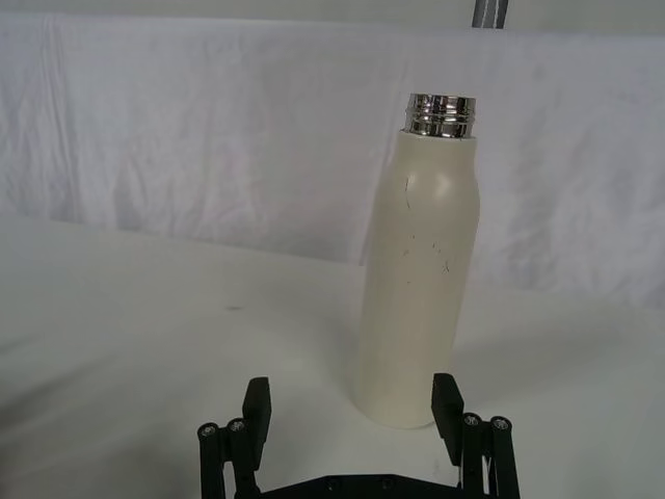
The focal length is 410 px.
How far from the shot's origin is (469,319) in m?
0.463

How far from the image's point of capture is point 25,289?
473 millimetres

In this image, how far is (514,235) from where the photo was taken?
56.6 centimetres

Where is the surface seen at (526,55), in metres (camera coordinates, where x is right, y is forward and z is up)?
(0.231, 0.493, 0.244)

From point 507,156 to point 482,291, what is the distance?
0.180 metres

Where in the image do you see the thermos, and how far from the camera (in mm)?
(420, 282), 252 mm

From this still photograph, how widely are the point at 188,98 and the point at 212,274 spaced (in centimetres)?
27.4

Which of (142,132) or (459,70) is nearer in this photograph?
(459,70)

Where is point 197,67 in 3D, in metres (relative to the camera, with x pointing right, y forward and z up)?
(-0.199, 0.584, 0.272)

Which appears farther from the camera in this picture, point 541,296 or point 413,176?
point 541,296

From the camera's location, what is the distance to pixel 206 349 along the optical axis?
38.1 centimetres

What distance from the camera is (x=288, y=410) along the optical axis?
1.031 ft

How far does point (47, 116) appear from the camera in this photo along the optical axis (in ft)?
2.166

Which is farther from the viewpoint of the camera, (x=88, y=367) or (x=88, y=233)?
(x=88, y=233)

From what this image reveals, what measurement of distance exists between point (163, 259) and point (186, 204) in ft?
0.424

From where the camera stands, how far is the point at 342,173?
23.16 inches

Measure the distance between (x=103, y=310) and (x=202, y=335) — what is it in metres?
0.124

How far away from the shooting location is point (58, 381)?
1.081 feet
